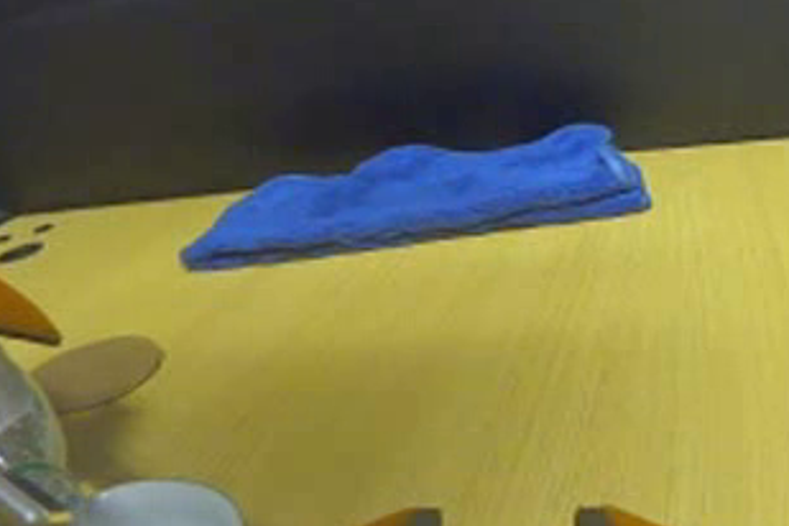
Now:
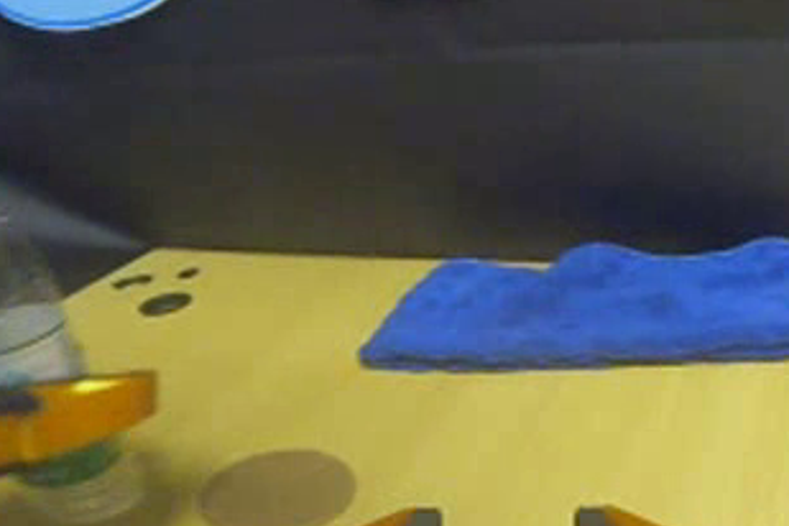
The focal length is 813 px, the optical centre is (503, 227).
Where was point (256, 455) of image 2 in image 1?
[88, 348]
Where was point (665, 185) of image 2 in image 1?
[453, 79]
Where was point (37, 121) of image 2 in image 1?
out of view
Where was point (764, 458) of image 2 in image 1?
[546, 295]
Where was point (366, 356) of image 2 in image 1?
[188, 257]
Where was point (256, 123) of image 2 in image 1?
[85, 69]
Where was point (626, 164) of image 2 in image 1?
[414, 63]
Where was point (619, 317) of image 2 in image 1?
[415, 200]
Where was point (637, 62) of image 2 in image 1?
out of view
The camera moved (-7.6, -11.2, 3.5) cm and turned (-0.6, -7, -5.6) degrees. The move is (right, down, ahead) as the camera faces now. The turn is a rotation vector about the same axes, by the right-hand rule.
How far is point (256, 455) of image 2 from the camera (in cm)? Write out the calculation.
Same point in image 1: (88, 348)
Lens distortion: too large to triangulate
Depth ≈ 54.8 cm
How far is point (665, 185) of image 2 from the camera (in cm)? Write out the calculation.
Same point in image 1: (453, 79)
Lens distortion: too large to triangulate
Depth ≈ 64.7 cm
